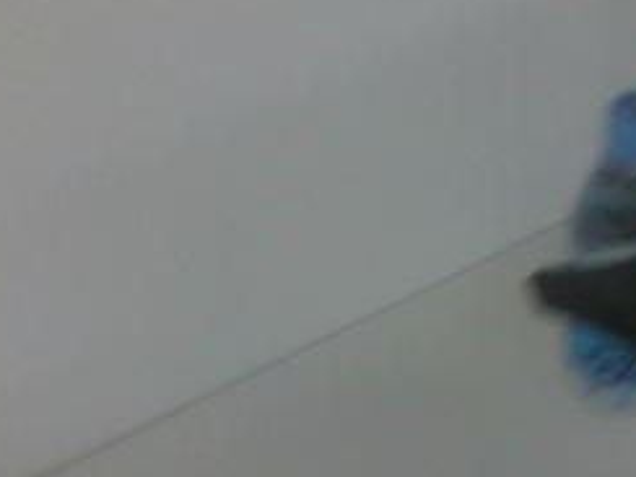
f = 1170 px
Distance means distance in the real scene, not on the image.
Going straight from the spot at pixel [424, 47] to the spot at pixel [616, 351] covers 23 cm.
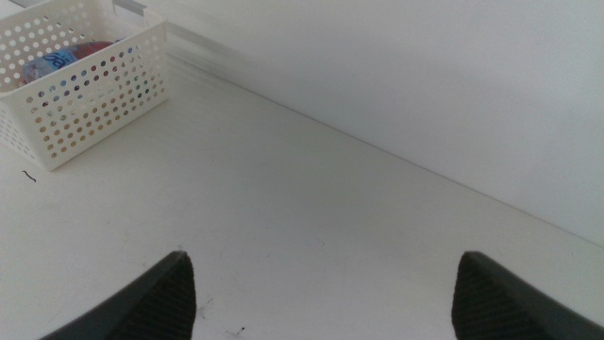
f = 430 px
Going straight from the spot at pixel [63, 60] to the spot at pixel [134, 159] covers 17 cm.
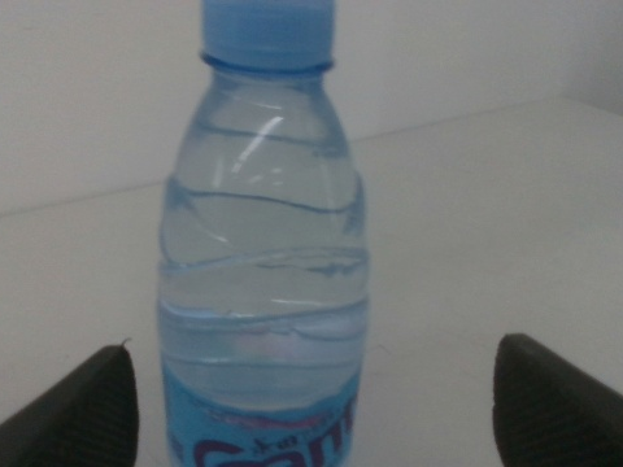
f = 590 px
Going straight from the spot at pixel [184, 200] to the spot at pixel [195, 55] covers 9 cm.
